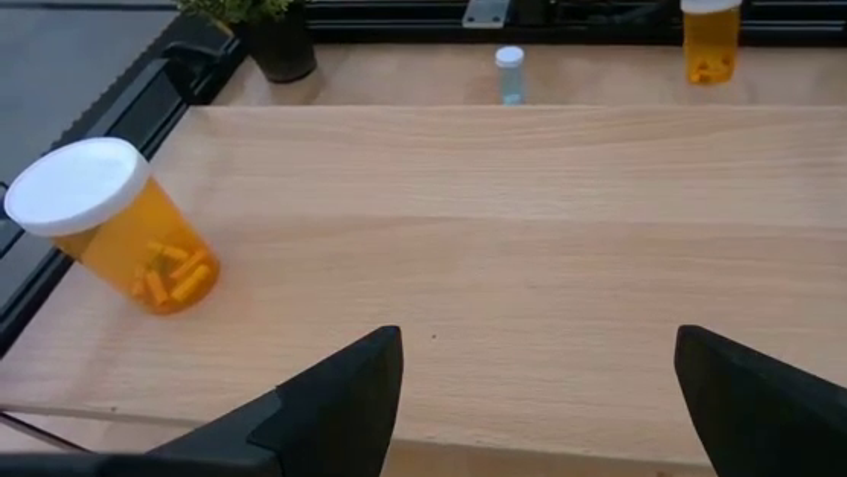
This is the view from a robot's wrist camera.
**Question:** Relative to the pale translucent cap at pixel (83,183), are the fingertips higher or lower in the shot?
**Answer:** Lower

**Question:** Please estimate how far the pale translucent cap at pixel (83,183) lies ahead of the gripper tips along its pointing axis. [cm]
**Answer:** Roughly 8.0 centimetres

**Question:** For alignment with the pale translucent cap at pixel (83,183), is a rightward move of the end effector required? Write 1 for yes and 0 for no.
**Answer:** 0

